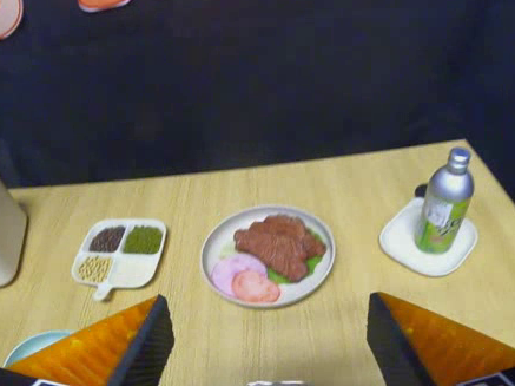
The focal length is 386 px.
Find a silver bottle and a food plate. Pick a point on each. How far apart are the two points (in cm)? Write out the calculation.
Silver bottle: pixel (444, 202), depth ≈ 46.1 cm
Food plate: pixel (267, 258), depth ≈ 54.6 cm
Offset across the image ≈ 25.3 cm
Depth offset = 54.6 - 46.1 = 8.5 cm
Straight-line distance = sqrt(offset across the image^2 + depth offset^2) = sqrt(25.3^2 + 8.5^2) = 26.7 cm
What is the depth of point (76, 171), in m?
0.903
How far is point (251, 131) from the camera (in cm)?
80.6
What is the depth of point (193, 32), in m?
0.676
